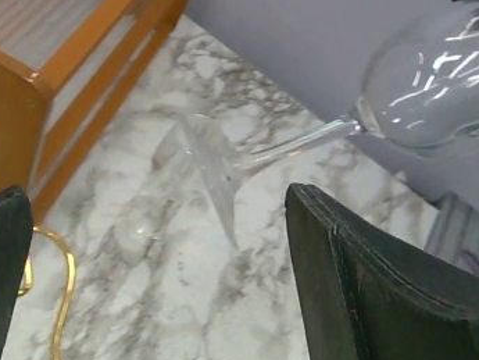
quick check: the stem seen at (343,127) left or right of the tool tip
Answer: Right
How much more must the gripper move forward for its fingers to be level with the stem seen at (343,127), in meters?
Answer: 0.098 meters
